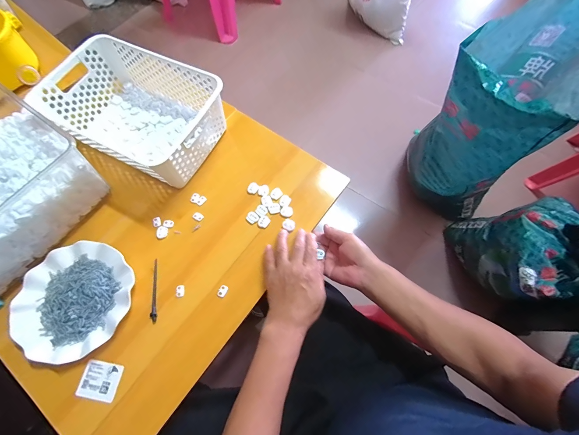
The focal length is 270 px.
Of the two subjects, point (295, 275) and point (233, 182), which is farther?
point (233, 182)

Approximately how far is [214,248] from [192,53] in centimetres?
125.7

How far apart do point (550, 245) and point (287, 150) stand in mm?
694

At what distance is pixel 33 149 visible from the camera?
0.459 meters

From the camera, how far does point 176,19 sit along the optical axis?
1.482m

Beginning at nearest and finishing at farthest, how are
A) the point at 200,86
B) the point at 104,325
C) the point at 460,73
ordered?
the point at 104,325
the point at 200,86
the point at 460,73

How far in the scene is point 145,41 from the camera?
1.498 meters

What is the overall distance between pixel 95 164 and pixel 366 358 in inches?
25.19

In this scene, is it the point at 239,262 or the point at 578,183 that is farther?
the point at 578,183

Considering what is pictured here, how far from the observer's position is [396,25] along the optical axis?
4.406 feet

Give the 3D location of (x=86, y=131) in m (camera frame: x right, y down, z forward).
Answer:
(-0.431, -0.183, 0.570)

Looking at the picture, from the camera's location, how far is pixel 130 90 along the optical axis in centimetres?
60.8

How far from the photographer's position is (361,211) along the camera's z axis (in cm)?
111.0

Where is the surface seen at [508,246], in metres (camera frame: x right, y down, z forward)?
(0.590, 0.077, 0.722)

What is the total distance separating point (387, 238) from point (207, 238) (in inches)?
32.50

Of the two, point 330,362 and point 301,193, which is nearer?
point 330,362

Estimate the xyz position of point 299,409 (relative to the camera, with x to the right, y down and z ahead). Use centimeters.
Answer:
(1.6, 30.4, 42.5)

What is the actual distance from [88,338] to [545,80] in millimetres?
1184

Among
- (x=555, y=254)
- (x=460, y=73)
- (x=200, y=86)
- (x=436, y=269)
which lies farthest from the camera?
(x=436, y=269)

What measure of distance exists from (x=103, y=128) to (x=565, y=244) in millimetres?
1119

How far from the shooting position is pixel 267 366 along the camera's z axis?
1.186 feet

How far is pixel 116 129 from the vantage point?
575mm

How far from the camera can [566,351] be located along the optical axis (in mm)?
825
